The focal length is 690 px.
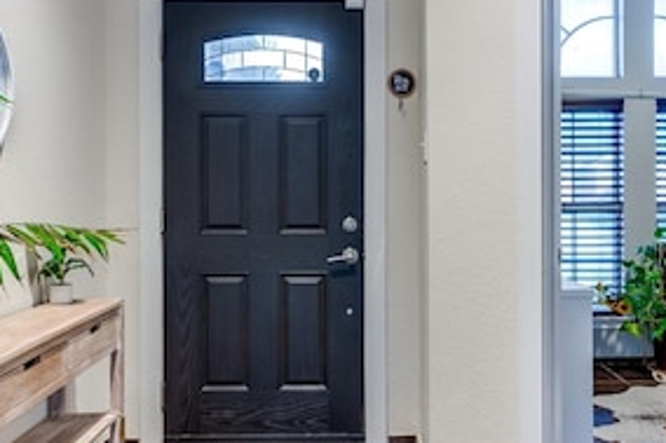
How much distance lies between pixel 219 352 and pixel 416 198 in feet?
3.67

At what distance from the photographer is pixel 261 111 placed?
10.1ft

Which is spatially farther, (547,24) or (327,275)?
(327,275)

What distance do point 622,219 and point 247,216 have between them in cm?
258

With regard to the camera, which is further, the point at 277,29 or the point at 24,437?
the point at 277,29

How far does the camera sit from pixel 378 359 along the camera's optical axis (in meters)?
3.12

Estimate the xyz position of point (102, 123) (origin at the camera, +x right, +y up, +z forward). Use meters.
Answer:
(-1.01, 0.45, 3.11)

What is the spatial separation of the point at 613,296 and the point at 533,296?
2.39 metres

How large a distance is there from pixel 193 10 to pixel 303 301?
4.58 ft

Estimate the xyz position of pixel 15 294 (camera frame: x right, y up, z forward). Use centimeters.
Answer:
(-105, -23, 242)

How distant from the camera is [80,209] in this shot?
2.91 meters

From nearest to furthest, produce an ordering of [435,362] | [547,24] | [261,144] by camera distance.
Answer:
1. [547,24]
2. [435,362]
3. [261,144]

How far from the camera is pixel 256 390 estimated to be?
320 cm

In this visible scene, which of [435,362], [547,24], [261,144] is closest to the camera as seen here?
[547,24]

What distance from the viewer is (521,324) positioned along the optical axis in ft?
7.61

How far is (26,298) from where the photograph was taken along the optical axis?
2.50 metres

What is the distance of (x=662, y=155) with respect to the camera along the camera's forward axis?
432cm

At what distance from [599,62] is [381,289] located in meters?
2.35

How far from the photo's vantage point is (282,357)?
3174 millimetres

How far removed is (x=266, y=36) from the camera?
120 inches

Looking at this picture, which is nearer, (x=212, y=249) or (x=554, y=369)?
(x=554, y=369)

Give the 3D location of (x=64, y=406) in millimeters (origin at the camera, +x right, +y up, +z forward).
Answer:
(-1007, -689, 2797)

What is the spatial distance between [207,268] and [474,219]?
4.29ft
